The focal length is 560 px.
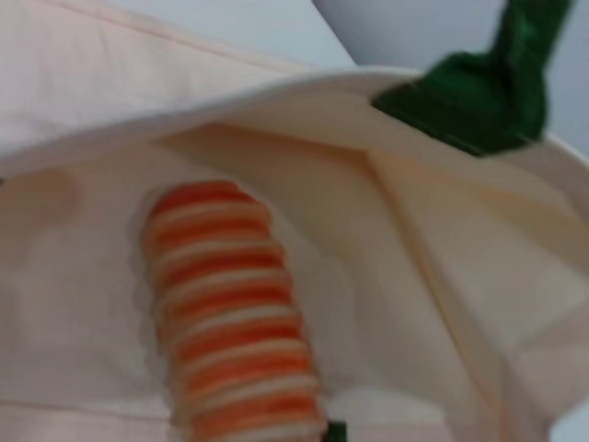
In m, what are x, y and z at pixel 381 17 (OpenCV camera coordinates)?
(0.065, -0.165, 0.454)

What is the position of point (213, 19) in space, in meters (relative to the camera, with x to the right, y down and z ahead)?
(-0.060, -0.139, 0.384)

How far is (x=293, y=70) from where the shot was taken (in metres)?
0.391

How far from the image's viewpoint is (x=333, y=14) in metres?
0.470

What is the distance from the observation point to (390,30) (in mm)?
452

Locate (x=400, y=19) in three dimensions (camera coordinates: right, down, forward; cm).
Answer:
(8.0, -16.1, 44.7)

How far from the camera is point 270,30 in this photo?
40.5cm

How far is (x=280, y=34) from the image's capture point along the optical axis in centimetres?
40.8

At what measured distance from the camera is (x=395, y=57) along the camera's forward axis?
17.81 inches

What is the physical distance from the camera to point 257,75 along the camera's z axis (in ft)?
1.221

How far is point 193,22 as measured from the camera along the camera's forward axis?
0.374 metres

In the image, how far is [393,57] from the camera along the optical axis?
0.453 m
